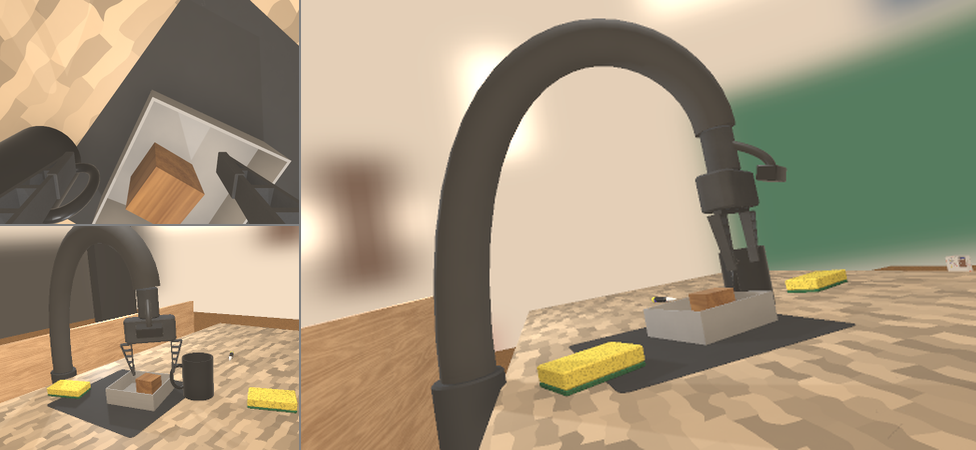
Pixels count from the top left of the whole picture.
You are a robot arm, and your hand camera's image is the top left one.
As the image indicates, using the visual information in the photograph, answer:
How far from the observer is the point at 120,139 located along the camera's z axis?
8.78 inches

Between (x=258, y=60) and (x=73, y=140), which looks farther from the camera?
(x=73, y=140)

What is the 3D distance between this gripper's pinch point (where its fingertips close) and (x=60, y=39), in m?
0.154

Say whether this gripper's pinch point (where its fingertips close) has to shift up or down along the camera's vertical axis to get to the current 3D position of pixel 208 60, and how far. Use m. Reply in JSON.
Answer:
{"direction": "up", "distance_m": 0.088}

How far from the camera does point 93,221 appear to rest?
19.8 cm

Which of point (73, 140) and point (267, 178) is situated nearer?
point (267, 178)

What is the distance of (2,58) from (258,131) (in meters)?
0.291

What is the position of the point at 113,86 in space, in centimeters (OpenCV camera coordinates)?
(-3.9, -2.8, 20.8)

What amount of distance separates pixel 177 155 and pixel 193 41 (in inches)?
5.01

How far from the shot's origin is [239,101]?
212 mm

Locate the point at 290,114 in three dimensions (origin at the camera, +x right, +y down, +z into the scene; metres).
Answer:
(0.159, 0.002, 0.215)

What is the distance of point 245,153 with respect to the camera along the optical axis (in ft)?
0.736

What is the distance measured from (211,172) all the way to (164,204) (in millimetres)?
81

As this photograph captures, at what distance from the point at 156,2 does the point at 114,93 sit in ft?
0.331

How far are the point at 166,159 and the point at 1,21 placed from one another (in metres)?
0.216

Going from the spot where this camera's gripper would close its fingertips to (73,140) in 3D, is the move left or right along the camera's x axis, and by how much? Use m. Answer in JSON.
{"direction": "left", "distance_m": 0.087}

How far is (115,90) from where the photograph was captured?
0.685 ft

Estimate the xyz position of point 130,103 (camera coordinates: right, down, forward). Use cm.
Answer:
(-2.2, -1.0, 21.2)

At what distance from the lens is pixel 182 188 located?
0.175 meters

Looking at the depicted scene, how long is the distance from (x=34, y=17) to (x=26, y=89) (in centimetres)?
7.4

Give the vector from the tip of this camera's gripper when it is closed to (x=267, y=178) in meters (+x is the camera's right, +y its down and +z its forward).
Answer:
(0.121, 0.033, 0.061)

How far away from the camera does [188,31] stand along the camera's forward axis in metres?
0.193

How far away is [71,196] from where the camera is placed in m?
0.243

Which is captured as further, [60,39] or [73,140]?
[73,140]

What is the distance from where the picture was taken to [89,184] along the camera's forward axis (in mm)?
165
